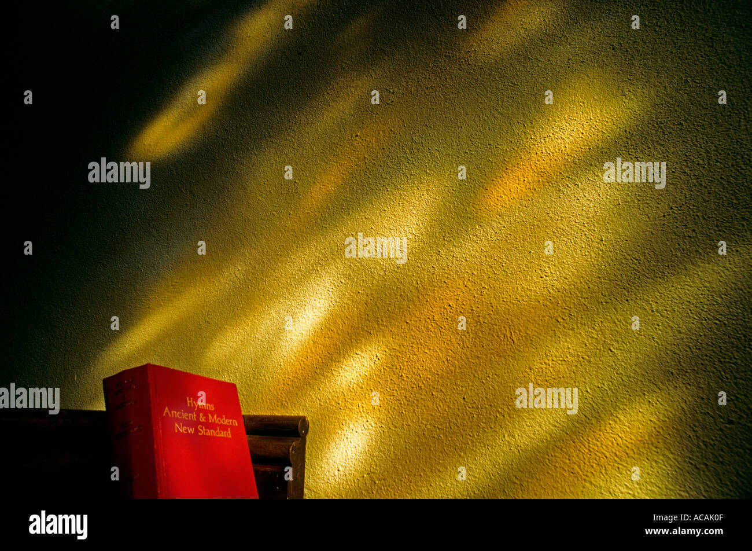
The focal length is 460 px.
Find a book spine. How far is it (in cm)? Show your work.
Location: (132, 431)
Edge pixels: (126, 370), (140, 498)
Span in pixels = sqrt((140 - 126)^2 + (498 - 370)^2) = 129 px
True span ≈ 11.0 cm
Depth = focal length * true span / span in pixels = 460 * 11.0 / 129 = 39.2 cm
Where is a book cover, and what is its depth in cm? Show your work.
Location: (177, 436)
Edge pixels: (104, 382), (257, 495)
Span in pixels = sqrt((257 - 104)^2 + (495 - 382)^2) = 190 px
True span ≈ 17.0 cm
Depth = focal length * true span / span in pixels = 460 * 17.0 / 190 = 41.2 cm
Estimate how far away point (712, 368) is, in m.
0.555
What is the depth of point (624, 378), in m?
0.577
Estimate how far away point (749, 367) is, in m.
0.549
